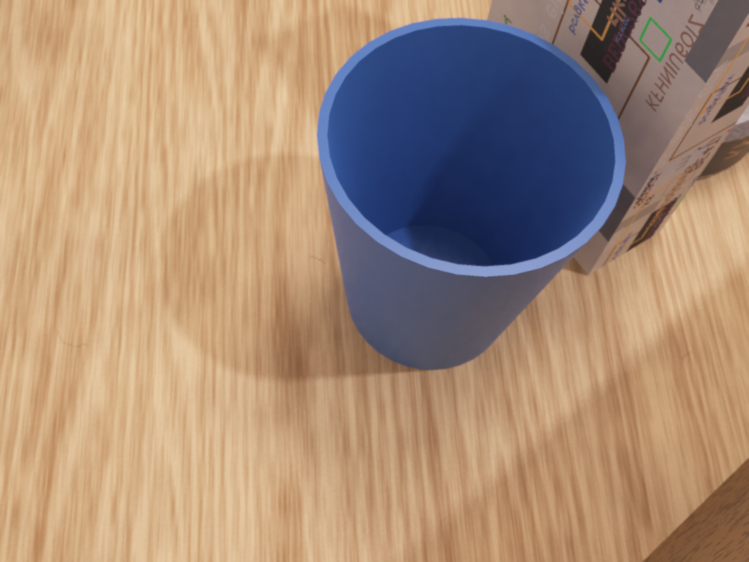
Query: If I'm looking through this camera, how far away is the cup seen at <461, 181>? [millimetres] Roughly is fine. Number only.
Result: 351
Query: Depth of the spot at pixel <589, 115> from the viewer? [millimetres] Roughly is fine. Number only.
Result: 289
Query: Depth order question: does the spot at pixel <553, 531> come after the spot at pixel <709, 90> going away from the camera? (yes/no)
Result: Yes.
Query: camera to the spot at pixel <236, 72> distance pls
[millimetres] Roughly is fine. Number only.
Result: 407
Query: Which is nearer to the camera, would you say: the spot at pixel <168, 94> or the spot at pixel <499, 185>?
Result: spot at pixel <499, 185>
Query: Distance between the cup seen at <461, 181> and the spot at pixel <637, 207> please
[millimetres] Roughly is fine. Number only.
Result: 64
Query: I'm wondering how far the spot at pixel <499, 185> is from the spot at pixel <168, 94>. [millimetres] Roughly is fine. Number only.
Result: 151
